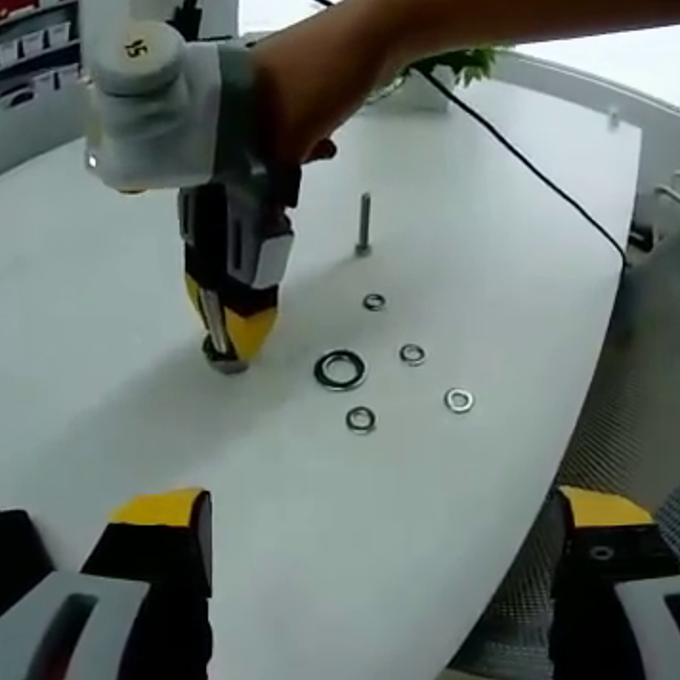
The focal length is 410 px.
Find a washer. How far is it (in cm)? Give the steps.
Position in the image: (333, 358)
Edge pixels: (314, 370), (365, 370)
Span in pixels = 365 - 314 = 51 px
Real span: about 3.5 cm
Distance = focal length * real span / span in pixels = 410 * 3.5 / 51 = 28.1 cm
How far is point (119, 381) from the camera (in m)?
0.246
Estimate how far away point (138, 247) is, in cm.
37.4
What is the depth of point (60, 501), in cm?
17.1
